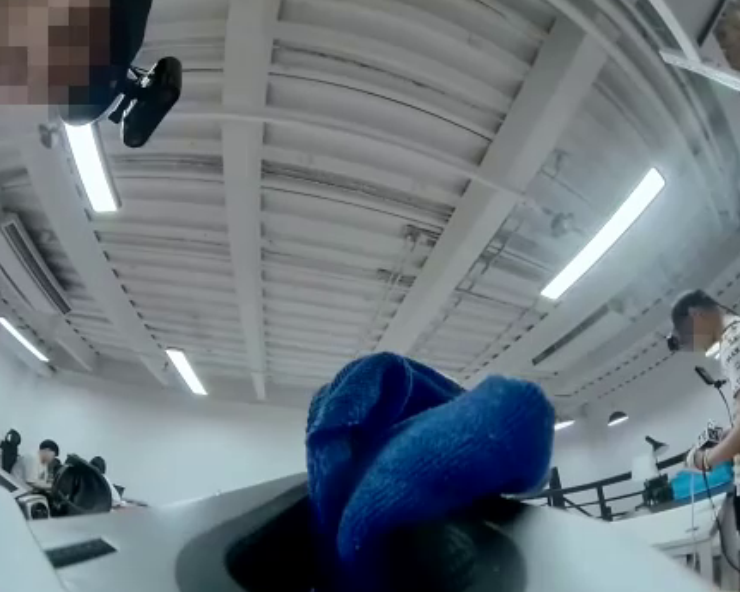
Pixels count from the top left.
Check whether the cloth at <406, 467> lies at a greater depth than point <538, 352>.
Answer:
no
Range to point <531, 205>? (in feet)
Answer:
about 5.0 ft
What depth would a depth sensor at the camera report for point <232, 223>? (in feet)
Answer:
about 5.6 ft
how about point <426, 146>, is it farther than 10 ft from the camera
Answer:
no
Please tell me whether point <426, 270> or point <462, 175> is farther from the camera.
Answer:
point <426, 270>
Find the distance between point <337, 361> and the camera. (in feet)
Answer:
about 11.1 ft
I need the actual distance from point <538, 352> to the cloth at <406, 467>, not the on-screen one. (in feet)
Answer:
about 12.1 ft
